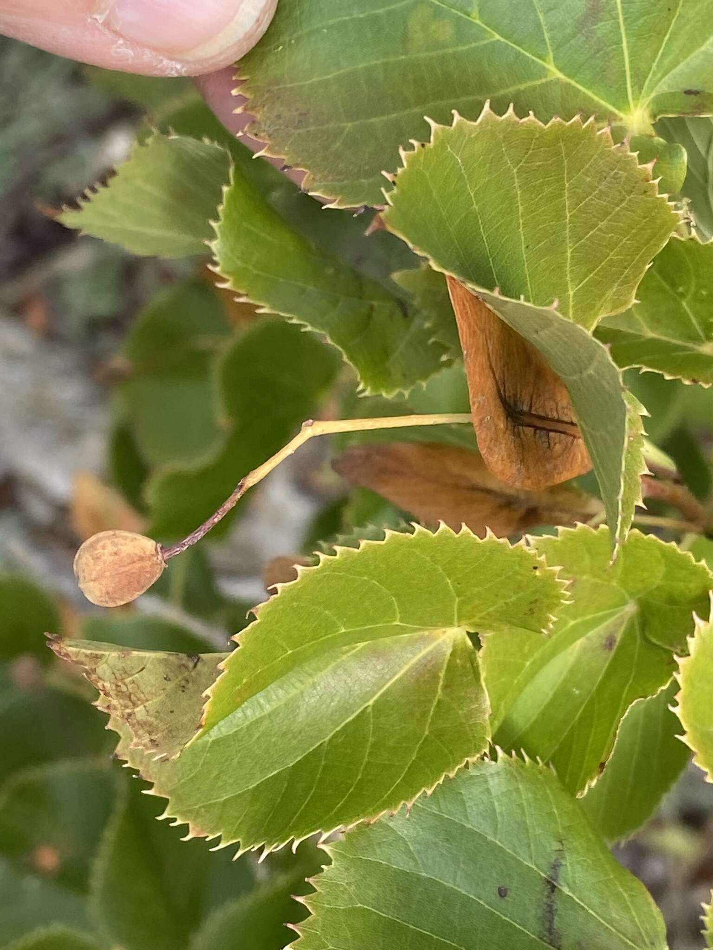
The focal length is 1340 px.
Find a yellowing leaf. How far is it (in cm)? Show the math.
Position in the image: (353, 686)
Edges: (179, 819), (525, 549)
Span in the image = sqrt((525 - 179)^2 + (819 - 549)^2) = 439 px
Physical span: about 4.5 cm
Distance = focal length * physical span / span in the image = 1340 * 4.5 / 439 = 13.7 cm
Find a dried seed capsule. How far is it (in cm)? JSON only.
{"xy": [117, 567], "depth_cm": 12.7}
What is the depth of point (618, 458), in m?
0.123
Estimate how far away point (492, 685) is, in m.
0.144
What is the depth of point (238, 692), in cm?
13.4
